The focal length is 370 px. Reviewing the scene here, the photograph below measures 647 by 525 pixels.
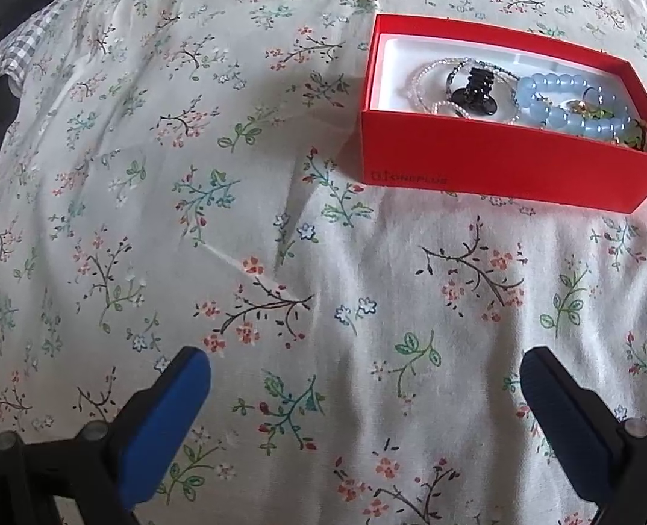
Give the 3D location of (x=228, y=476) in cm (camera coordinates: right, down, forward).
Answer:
(-4.7, 9.9, 14.8)

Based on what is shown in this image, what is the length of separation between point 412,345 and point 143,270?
153 millimetres

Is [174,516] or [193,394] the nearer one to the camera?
[193,394]

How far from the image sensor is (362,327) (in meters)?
0.171

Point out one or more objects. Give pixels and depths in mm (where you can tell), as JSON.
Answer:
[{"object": "pale blue bead bracelet", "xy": [570, 108]}, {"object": "red box", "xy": [504, 165], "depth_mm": 165}]

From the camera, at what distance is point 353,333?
17.0 centimetres

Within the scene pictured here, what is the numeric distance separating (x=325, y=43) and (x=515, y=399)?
0.270 meters

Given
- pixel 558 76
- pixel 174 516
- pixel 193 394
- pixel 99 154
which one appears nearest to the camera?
pixel 193 394

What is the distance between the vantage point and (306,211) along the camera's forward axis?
0.191m

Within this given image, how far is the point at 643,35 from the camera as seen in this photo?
223 mm

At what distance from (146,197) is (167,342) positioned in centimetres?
9.8

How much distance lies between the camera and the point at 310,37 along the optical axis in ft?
0.833

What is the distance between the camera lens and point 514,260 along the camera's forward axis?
17.0 cm

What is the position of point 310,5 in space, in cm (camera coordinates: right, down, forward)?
(-1.8, -23.3, 28.0)

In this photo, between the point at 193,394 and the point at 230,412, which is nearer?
the point at 193,394

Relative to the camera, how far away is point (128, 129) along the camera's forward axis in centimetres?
25.3

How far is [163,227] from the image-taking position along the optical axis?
20.7 centimetres

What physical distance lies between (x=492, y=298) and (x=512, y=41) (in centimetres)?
16.1
